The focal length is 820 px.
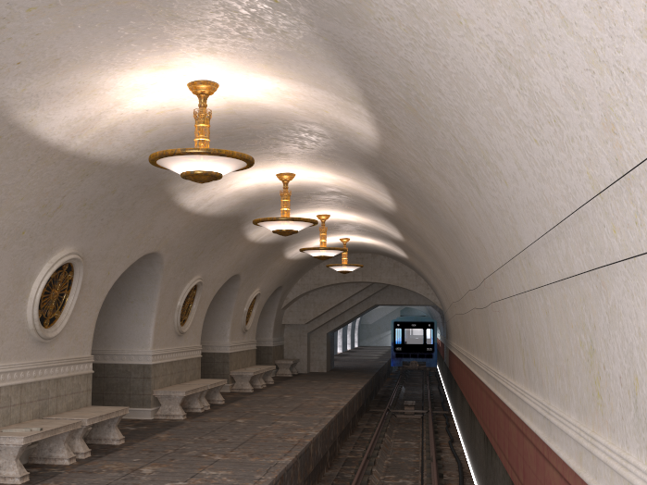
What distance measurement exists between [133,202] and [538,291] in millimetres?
7031

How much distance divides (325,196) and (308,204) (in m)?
1.02

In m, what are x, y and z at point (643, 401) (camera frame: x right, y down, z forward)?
(1.14, 0.57, 2.99)

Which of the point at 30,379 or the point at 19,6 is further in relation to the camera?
the point at 30,379

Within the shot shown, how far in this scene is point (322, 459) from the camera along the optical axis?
14.7 meters

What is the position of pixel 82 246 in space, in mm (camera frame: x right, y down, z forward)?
(-3132, 53, 10520)

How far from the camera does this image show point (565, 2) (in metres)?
2.37

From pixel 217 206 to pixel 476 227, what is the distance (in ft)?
23.8

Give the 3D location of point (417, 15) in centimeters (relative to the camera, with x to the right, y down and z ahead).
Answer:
(44, -107, 392)

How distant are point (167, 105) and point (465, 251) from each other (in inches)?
141

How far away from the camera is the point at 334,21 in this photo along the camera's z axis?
5122 mm

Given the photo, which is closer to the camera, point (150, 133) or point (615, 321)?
point (615, 321)

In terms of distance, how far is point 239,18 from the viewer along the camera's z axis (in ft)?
19.4

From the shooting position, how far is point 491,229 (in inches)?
246

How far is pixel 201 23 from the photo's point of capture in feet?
20.4

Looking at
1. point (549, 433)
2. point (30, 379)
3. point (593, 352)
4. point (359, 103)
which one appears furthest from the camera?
point (30, 379)

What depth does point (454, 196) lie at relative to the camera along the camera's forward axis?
722cm

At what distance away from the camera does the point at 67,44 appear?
6.40m

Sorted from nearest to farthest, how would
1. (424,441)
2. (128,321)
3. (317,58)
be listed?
(317,58) → (128,321) → (424,441)

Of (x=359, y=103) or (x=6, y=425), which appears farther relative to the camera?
(x=6, y=425)

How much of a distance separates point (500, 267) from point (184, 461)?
5456 mm

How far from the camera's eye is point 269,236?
18288 millimetres

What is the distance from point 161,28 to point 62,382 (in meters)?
6.12
